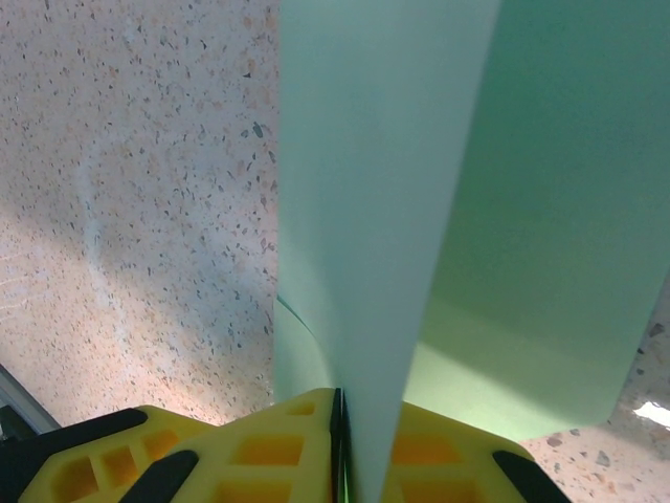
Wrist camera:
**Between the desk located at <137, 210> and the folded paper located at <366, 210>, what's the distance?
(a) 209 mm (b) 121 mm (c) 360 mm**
(b)

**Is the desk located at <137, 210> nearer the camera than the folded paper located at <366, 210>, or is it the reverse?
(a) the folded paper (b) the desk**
(a)

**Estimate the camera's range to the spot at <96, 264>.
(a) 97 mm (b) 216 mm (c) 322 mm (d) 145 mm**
(b)

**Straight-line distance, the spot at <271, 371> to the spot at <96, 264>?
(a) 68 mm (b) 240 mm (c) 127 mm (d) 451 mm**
(c)

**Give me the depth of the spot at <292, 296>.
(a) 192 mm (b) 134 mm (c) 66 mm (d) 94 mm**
(b)

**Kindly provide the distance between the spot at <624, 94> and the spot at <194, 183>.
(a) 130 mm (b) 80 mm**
(a)

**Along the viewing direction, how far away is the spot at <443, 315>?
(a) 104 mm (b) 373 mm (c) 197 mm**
(a)

